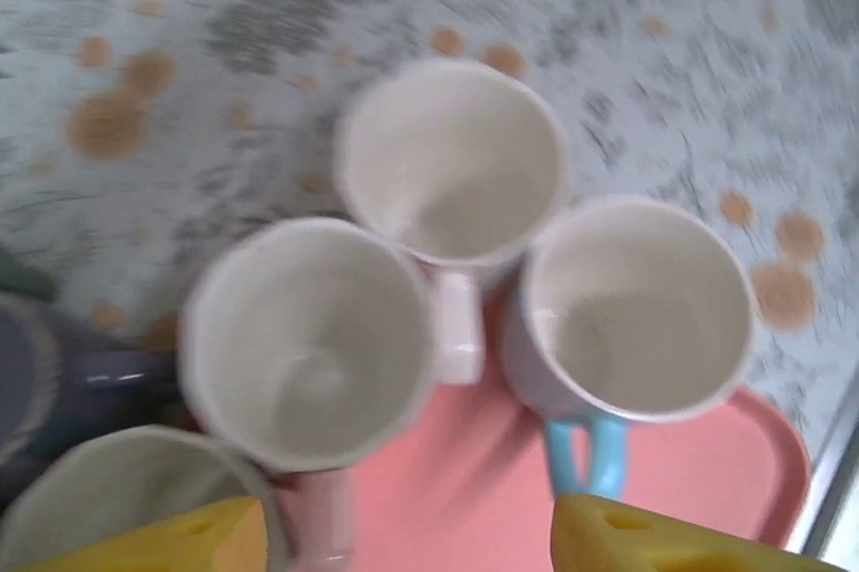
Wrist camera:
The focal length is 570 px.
(1) If I draw an arrow from the blue mug at (631, 319) to the gripper, does it point right or left?
Solution: Left.
(2) Which side of the blue mug at (631, 319) is the midpoint between the cream mug at (307, 363) and the blue mug at (631, 319), left or right?
Solution: Left.
